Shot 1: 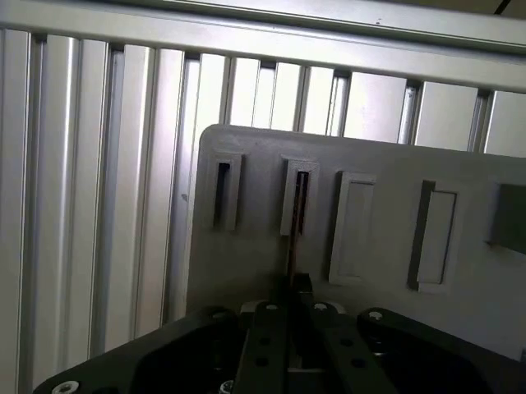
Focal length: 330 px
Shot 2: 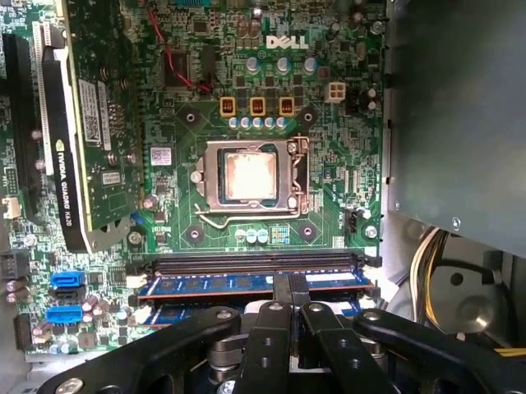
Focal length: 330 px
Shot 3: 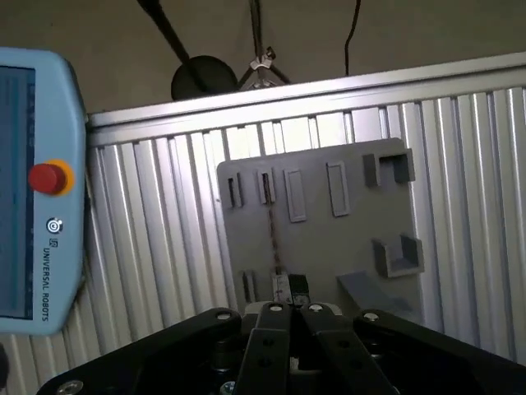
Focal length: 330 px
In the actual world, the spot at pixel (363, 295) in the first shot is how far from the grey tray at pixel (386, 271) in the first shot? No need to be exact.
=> about 18 mm
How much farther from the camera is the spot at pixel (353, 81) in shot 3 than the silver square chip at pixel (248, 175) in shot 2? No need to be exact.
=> 149 mm
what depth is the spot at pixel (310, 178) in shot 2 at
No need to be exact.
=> about 215 mm
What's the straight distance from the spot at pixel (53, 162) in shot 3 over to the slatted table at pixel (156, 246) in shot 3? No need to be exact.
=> about 135 mm
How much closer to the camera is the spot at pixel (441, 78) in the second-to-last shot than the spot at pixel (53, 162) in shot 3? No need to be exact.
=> 158 mm
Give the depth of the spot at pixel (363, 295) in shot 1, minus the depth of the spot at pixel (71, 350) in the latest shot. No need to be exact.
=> -205 mm
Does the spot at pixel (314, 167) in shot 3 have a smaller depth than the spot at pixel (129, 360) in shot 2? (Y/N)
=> N
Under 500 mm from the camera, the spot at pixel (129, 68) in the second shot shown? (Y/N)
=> Y
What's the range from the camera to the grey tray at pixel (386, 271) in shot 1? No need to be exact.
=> about 172 mm
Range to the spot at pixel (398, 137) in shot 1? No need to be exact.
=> about 175 mm
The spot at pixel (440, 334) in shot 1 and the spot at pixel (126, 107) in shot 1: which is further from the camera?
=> the spot at pixel (126, 107) in shot 1
